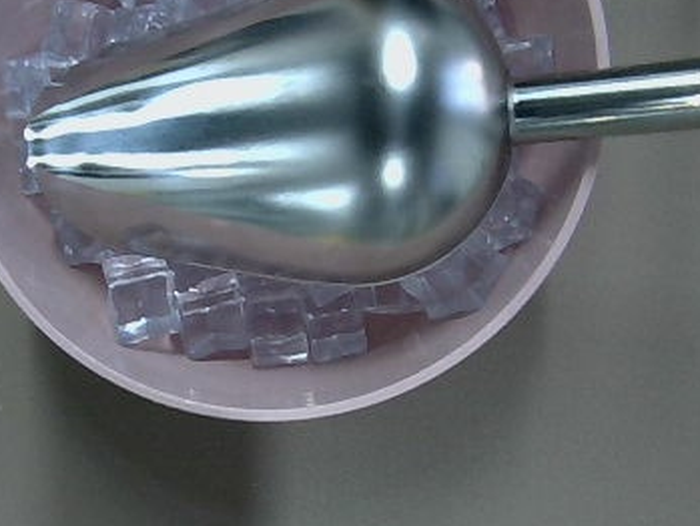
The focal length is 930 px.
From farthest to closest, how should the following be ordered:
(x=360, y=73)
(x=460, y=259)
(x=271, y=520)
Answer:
(x=271, y=520)
(x=460, y=259)
(x=360, y=73)

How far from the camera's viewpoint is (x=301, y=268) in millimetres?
285

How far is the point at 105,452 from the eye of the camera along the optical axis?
36.6cm

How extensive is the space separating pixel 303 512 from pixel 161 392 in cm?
11.6

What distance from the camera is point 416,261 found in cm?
28.1

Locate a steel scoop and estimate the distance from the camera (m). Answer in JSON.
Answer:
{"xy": [283, 139], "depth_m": 0.268}

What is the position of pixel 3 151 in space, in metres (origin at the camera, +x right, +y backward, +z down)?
(-0.115, -0.301, -0.037)

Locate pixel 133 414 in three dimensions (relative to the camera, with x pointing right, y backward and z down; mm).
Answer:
(-88, -368, 61)

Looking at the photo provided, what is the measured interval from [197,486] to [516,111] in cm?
19.5

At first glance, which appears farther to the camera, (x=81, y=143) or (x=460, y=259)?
(x=460, y=259)

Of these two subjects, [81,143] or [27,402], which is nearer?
[81,143]

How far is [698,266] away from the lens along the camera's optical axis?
37.4cm

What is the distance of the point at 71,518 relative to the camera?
1.192 feet

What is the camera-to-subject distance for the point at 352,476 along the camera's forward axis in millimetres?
366

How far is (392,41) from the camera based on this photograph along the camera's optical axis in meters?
0.265

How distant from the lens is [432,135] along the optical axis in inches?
10.37

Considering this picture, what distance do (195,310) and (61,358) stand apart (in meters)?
0.088

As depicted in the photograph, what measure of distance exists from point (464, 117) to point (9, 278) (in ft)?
0.469
